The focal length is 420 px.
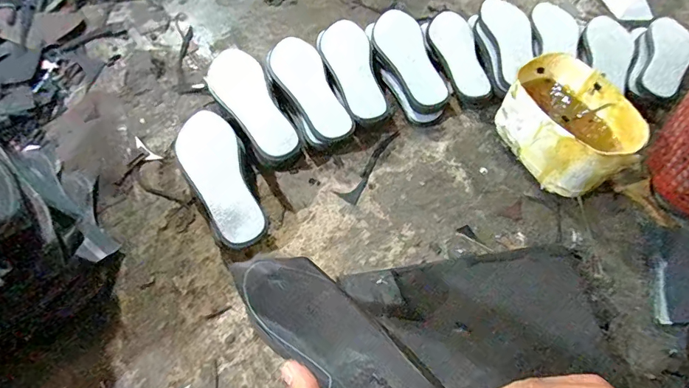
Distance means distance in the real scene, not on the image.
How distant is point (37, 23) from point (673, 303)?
3.905ft

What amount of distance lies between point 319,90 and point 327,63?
66 mm

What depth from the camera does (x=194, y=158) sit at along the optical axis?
0.650m

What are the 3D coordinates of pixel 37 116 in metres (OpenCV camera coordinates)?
(-0.543, -0.137, 0.779)

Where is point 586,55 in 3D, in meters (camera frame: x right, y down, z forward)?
(0.450, -0.257, 0.772)

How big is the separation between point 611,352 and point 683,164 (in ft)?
0.979

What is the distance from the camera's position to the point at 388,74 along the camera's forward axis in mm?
779

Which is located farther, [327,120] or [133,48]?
[133,48]

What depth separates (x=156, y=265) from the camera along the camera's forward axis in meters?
0.606

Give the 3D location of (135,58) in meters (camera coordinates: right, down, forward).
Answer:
(-0.385, -0.250, 0.807)

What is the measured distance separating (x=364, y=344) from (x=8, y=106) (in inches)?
31.37

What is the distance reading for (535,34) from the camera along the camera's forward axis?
0.796 metres

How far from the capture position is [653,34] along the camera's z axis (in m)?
0.792

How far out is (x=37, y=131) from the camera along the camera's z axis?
769mm

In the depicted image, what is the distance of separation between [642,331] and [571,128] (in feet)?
1.007

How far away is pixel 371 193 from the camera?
0.680 meters

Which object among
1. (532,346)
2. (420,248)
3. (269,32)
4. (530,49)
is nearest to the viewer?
(532,346)

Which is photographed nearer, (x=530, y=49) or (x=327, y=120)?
(x=327, y=120)

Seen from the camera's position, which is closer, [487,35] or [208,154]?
[208,154]

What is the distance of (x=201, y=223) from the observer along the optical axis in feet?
2.120

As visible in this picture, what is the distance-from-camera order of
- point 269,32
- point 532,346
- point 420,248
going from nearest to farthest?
point 532,346 < point 420,248 < point 269,32

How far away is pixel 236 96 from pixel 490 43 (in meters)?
0.474

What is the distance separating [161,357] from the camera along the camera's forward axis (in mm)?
552
